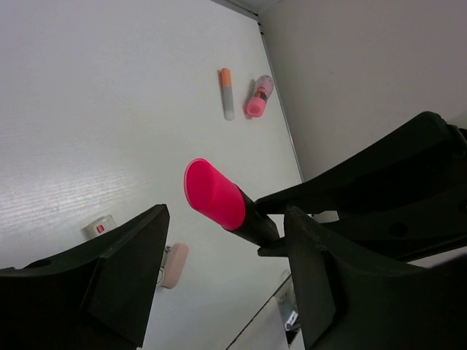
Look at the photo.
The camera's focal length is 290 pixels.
1. distance left right from fingers to the pink cap @ (213,196) in centimeters? Return JSON. Positive means right.
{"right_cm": -0.3}
